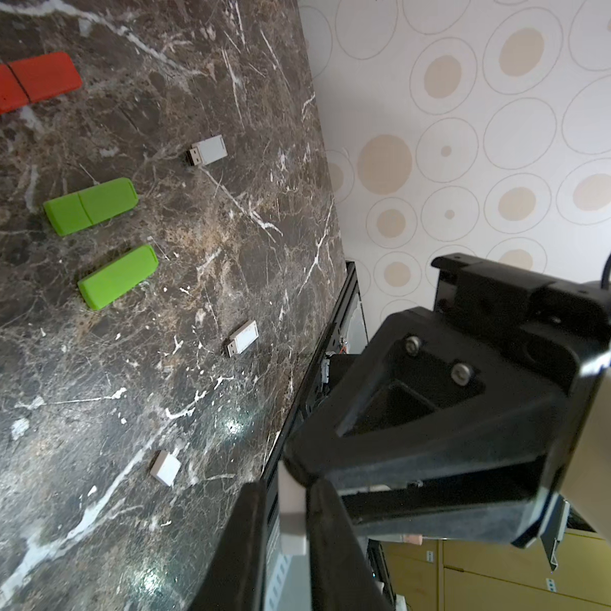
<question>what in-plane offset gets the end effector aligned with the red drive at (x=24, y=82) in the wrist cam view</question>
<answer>left 13.0 cm / up 10.4 cm</answer>
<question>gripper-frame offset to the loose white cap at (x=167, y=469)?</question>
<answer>left 8.4 cm / down 11.8 cm / forward 10.5 cm</answer>
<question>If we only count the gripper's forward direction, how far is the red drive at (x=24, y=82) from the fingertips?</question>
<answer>approx. 13.6 cm</answer>
